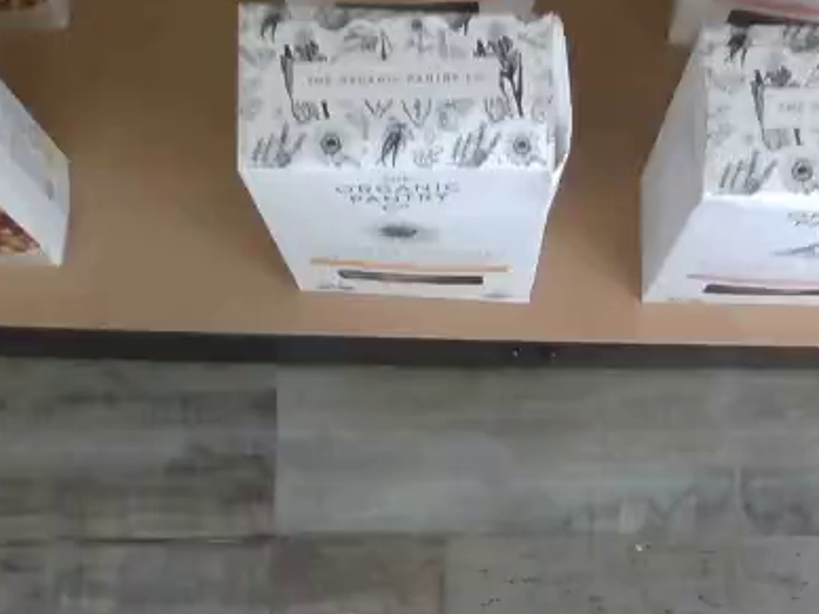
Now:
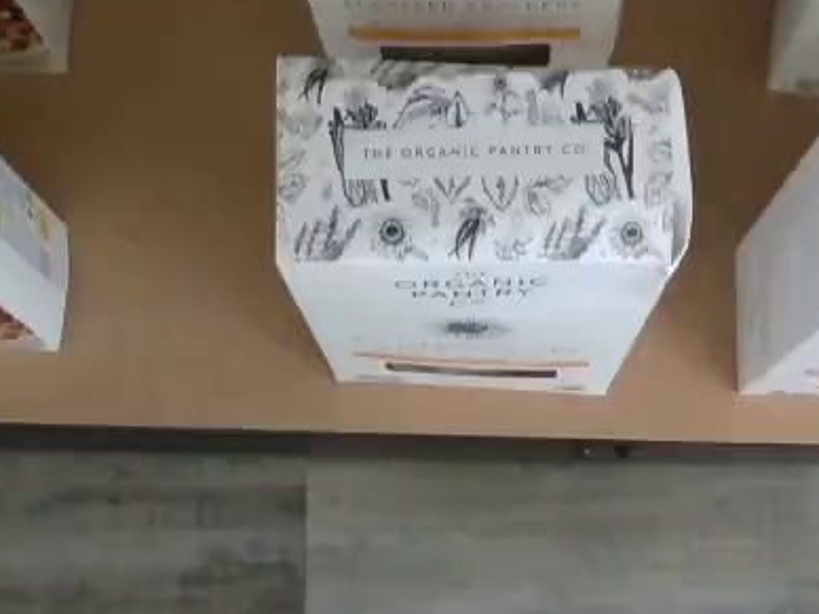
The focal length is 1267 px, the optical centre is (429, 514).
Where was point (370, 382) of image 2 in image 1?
[328, 292]
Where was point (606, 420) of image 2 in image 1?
[530, 325]
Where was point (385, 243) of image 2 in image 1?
[325, 153]
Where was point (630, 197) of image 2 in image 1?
[520, 116]
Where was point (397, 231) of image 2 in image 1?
[335, 143]
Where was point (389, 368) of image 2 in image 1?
[342, 276]
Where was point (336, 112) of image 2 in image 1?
[286, 48]
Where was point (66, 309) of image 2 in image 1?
[68, 230]
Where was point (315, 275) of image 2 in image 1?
[270, 181]
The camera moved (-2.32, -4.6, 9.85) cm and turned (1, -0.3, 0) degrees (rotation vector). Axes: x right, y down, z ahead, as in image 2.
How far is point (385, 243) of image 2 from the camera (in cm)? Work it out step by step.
Match in image 1: (325, 153)
Lens distortion: small
Corrected for the turn = (325, 153) rotated by (-1, 0.3, 0) degrees = (332, 177)
Parallax in y = 177 - 243 = -66 px
Pixels from centre = 177 - 514 = -337 px
Depth = (focal length · move down - pixels from centre · move ahead) / parallax = (1267 · (-4.6) - (-337) · 9.85) / (-66) = (-5828.2 - (-3319.45)) / (-66) = -2508.75 / (-66) = 38.0 cm
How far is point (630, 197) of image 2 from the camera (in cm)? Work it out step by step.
Match in image 1: (520, 116)
Lens distortion: small
Corrected for the turn = (520, 116) rotated by (-1, 0.3, 0) degrees = (526, 140)
Parallax in x = 526 - 630 = -104 px
Pixels from centre = 526 - 429 = 97 px
Depth = (focal length · move right - pixels from centre · move ahead) / parallax = (1267 · (-2.32) - 97 · 9.85) / (-104) = (-2939.44 - 955.45) / (-104) = -3894.89 / (-104) = 37.5 cm
